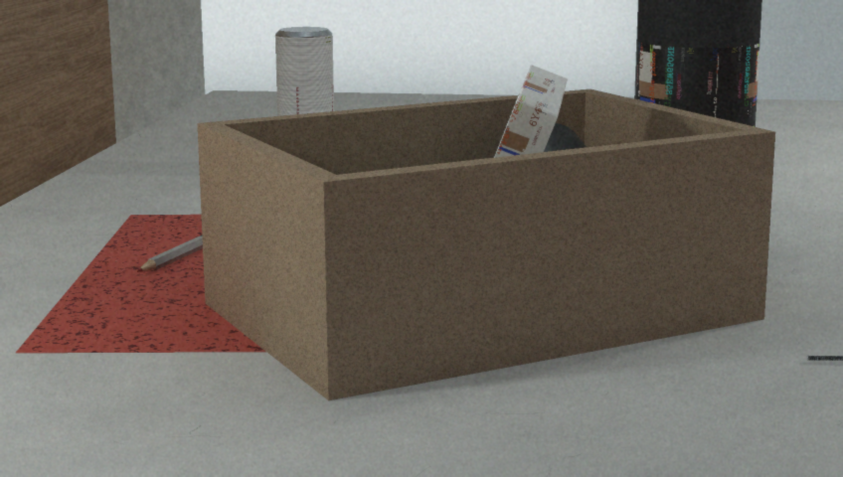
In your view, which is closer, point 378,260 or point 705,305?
point 378,260

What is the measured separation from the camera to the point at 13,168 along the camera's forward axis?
1561 mm

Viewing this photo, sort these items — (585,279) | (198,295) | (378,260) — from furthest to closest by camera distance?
(198,295)
(585,279)
(378,260)

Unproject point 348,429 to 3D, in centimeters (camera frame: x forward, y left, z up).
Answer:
(71.9, 3.7, -9.7)

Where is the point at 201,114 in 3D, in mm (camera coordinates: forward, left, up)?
(1652, 257, 145)

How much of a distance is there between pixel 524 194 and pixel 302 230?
0.411 feet

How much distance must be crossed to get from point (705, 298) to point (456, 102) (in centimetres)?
22.6

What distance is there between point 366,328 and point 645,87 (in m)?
0.356

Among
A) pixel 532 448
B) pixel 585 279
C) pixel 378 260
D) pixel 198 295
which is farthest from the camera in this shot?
pixel 198 295

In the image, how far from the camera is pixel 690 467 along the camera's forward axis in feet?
2.205

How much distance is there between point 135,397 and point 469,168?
0.219m

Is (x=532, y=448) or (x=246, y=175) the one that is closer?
(x=532, y=448)

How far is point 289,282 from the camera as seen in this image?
0.788 m

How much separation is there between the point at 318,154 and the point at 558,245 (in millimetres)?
200

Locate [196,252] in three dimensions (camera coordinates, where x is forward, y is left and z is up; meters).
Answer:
(1.053, 0.168, -0.011)

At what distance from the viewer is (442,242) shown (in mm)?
769

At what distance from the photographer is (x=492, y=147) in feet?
3.248

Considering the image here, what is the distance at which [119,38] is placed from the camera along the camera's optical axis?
5.777 meters

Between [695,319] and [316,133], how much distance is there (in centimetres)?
27.1

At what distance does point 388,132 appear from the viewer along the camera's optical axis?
94.9cm

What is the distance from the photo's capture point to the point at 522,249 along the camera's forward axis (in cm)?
79.4

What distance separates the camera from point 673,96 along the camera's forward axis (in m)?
0.998

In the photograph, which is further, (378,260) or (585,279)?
(585,279)
